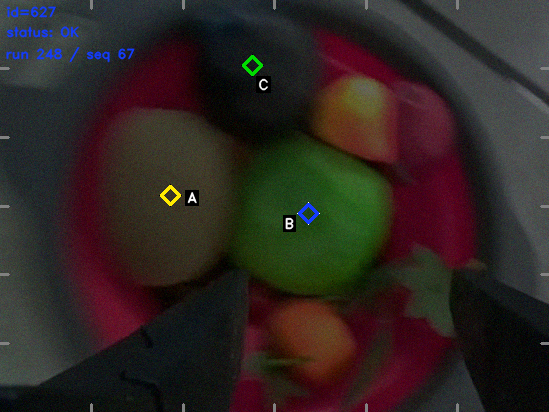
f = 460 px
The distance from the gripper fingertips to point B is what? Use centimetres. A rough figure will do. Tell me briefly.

About 8 cm from point B.

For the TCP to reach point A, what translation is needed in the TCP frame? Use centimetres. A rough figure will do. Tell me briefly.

6 cm to the left, 0 cm up and 6 cm forward in the gripper frame.

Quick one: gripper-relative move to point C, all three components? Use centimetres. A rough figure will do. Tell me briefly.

To get to point C: 3 cm to the left, 5 cm up and 8 cm forward.

